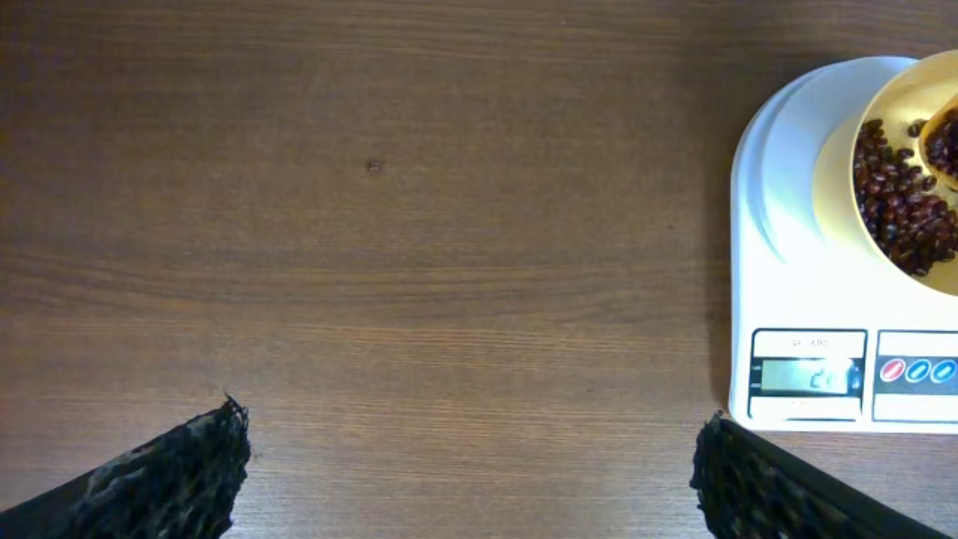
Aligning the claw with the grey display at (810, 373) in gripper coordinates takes 19.7cm right and 10.9cm down.
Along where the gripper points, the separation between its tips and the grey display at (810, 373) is 16.1cm.
